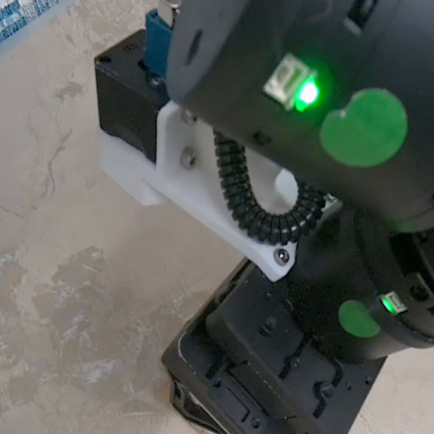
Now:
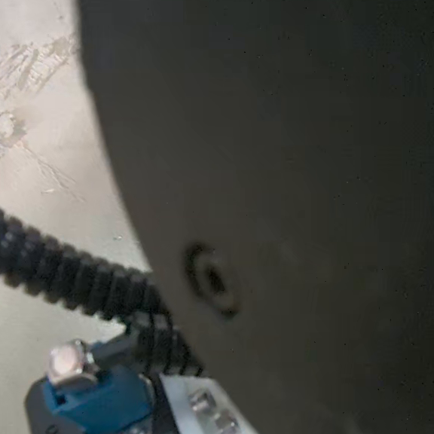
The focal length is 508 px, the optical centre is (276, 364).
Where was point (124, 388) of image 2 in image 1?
moved
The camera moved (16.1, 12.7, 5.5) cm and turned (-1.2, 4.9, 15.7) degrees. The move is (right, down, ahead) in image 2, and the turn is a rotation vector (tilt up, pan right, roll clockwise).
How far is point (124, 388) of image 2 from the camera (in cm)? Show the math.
In image 1: it moved, so can't triangulate
Depth: about 11.2 cm
